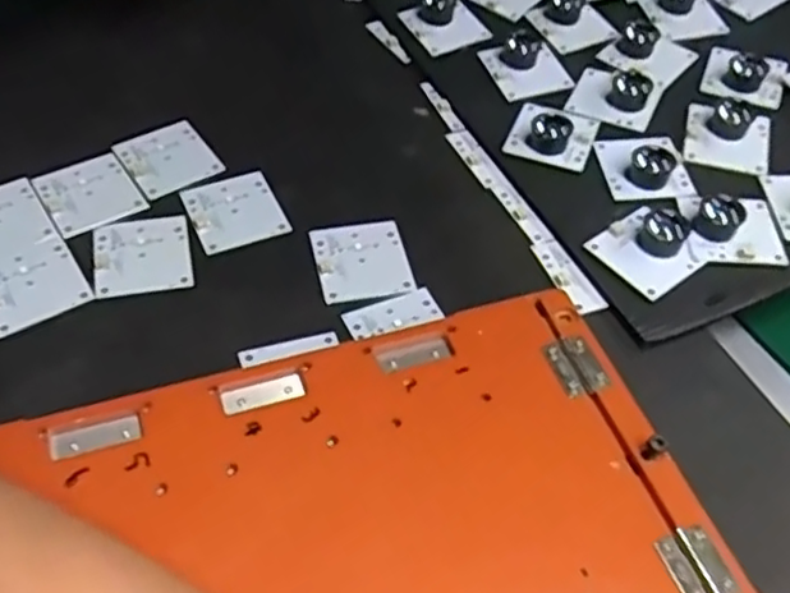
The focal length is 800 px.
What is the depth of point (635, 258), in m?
0.38
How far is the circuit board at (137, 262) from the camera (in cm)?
38.9
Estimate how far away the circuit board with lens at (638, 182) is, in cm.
42.9
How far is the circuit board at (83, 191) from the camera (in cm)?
41.1
